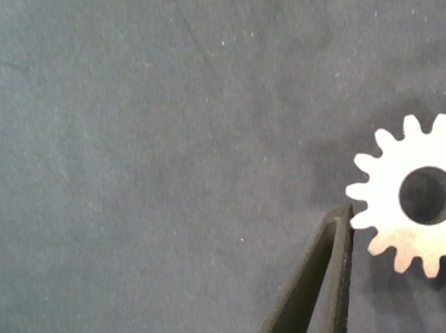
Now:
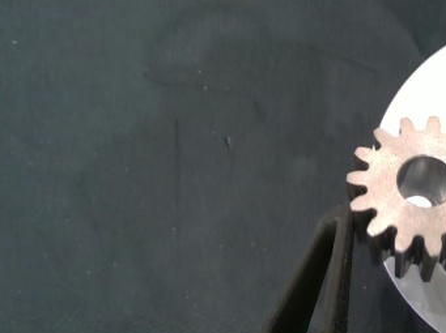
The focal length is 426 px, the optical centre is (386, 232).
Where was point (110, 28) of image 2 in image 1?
out of view
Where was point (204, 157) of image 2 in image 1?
out of view
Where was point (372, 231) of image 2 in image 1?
on the gripper
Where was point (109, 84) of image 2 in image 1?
out of view
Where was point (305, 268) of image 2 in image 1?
on the gripper
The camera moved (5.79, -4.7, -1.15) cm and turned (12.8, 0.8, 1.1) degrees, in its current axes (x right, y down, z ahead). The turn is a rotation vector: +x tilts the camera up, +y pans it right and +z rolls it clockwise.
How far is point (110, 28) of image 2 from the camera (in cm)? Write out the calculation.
Match in image 1: out of view, so can't triangulate
Depth ≈ 17.1 cm
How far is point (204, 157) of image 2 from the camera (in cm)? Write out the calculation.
Match in image 1: out of view, so can't triangulate
Depth ≈ 17.0 cm
